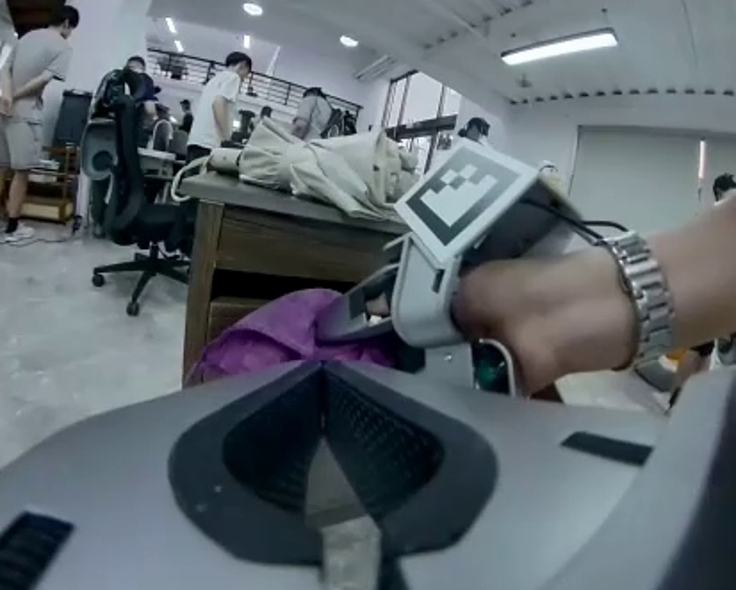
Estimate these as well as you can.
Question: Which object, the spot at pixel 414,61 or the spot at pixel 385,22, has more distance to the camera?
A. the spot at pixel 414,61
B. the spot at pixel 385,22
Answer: A

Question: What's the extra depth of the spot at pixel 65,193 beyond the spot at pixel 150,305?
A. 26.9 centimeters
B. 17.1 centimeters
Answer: A

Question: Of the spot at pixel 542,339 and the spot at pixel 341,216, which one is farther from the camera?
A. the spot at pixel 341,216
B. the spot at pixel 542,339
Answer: A

